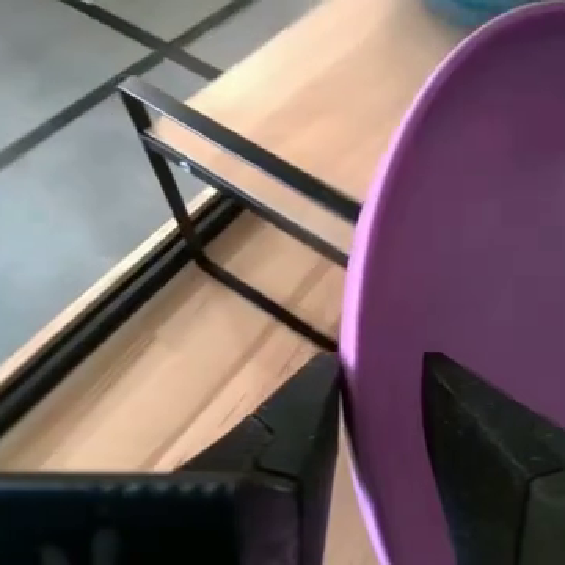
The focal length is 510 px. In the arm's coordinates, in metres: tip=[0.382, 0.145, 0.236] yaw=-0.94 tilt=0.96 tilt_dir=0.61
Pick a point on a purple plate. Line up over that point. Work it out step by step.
Purple plate: pixel (562, 259)
Going straight down, the gripper lands at: (383, 395)
Error right in the image ≈ 0.065 m
Error up in the image ≈ 0.058 m
Image right, in the arm's axes = (cos(yaw), sin(yaw)) = (cos(-0.94), sin(-0.94)) = (0.590, -0.808)
Image up, in the arm's axes = (-sin(yaw), cos(yaw)) = (0.808, 0.590)
Move = error right × image right + error up × image up = 0.065 × (0.590, -0.808) + 0.058 × (0.808, 0.590) = (0.085, -0.018) m
Target = tip + move = (0.382, 0.145) + (0.085, -0.018) = (0.467, 0.127) m
Distance to move = √(0.085² + (-0.018)²) = 0.087 m
Lined up before the move (within 0.02 m)? 0.087 ≥ 0.02, so no
